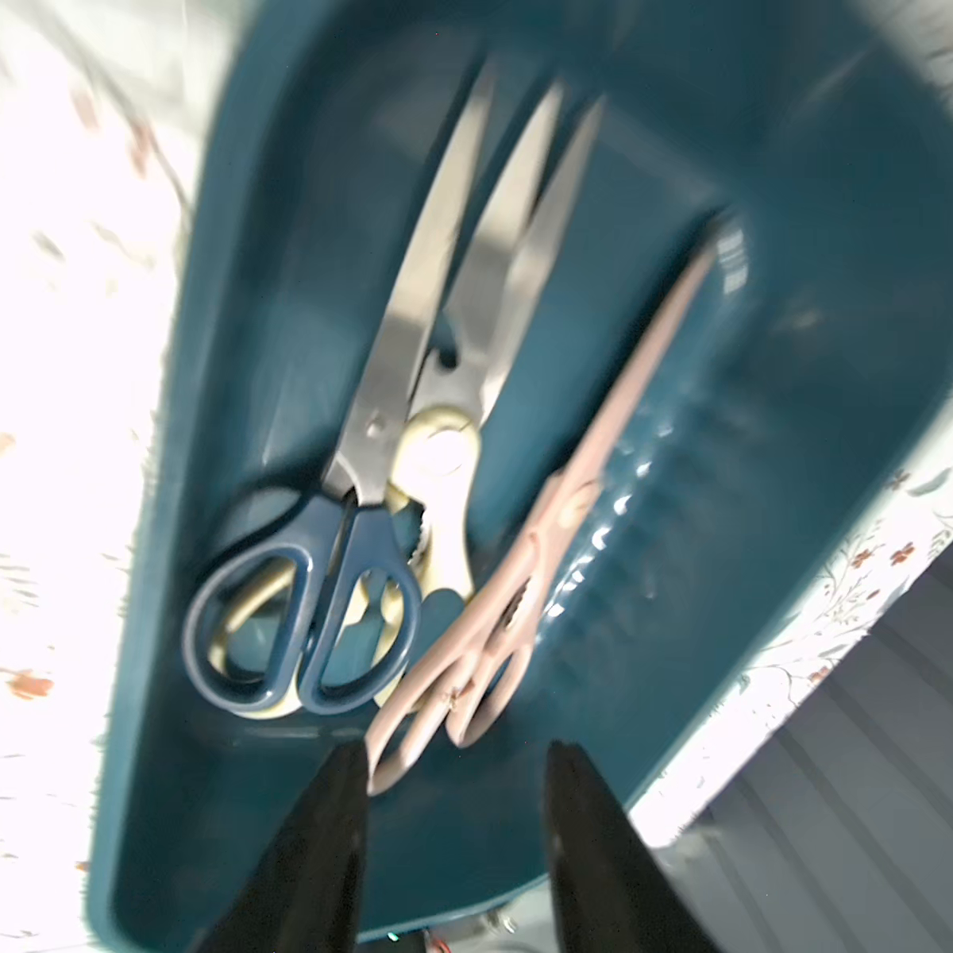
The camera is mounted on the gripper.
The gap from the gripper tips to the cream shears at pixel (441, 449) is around 8.1 centimetres.
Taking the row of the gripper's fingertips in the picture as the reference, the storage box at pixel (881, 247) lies above it.
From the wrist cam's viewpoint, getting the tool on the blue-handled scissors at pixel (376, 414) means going up.
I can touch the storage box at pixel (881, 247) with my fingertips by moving 9.7 centimetres right, 7.5 centimetres up and 7.2 centimetres forward.
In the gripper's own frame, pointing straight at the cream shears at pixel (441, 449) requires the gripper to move up.
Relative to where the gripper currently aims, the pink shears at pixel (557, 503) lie 2.9 centimetres right and 0.0 centimetres up.
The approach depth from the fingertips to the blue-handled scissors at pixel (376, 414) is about 6.9 centimetres.
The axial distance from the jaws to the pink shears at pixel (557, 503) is 8.8 centimetres.
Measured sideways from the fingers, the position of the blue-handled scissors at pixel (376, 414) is 2.4 centimetres left.
